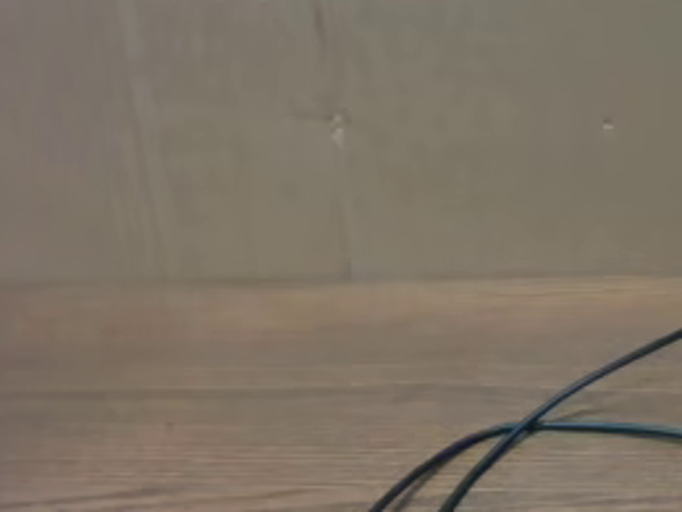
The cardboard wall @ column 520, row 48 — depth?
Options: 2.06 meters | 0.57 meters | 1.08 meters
0.57 meters
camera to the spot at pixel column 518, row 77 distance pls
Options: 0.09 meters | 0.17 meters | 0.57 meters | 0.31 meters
0.57 meters
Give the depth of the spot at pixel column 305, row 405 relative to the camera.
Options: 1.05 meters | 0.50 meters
0.50 meters
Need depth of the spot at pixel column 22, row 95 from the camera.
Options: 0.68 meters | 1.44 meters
0.68 meters
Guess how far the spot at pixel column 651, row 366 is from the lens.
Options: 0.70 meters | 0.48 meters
0.48 meters
